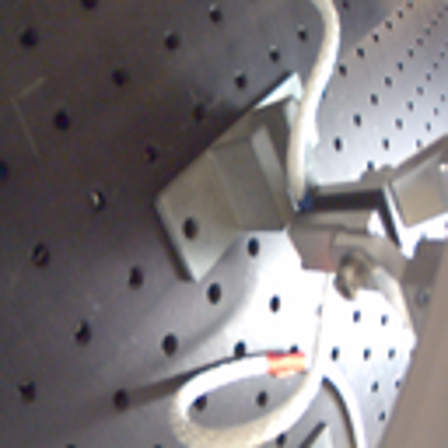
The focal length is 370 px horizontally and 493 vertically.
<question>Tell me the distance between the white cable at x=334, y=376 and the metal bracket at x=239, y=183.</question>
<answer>Around 11 centimeters.</answer>
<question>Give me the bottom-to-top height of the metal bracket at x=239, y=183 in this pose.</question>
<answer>Its top is 3 centimeters up.</answer>
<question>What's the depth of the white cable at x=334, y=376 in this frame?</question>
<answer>Estimated at 19 centimeters.</answer>
